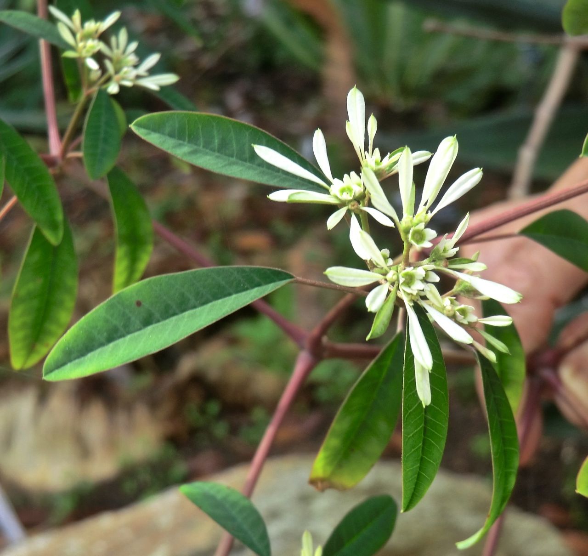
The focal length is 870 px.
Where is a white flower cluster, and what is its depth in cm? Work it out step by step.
Pixel: (413, 235)
Opposite edges: (319, 129), (491, 360)
Apparent size = sqrt((491 - 319)^2 + (360 - 129)^2) = 288 px
True size ≈ 6.7 cm
Depth = focal length * true size / apparent size = 870 * 6.7 / 288 = 20.2 cm
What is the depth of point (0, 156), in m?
0.24
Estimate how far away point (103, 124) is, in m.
0.26
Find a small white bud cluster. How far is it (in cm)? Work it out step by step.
Pixel: (112, 54)
Opposite edges: (48, 8), (159, 87)
Apparent size = sqrt((159 - 48)^2 + (87 - 8)^2) = 136 px
True size ≈ 4.1 cm
Depth = focal length * true size / apparent size = 870 * 4.1 / 136 = 26.2 cm
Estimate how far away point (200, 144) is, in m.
0.22
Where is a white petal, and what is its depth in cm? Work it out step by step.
Pixel: (489, 287)
Opposite edges: (440, 268), (520, 300)
Apparent size = sqrt((520 - 440)^2 + (300 - 268)^2) = 86 px
True size ≈ 2.0 cm
Depth = focal length * true size / apparent size = 870 * 2.0 / 86 = 20.2 cm
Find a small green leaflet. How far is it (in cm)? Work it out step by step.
Pixel: (155, 316)
Opposite edges: (44, 363), (281, 270)
Apparent size = sqrt((281 - 44)^2 + (363 - 270)^2) = 255 px
True size ≈ 6.1 cm
Depth = focal length * true size / apparent size = 870 * 6.1 / 255 = 20.8 cm
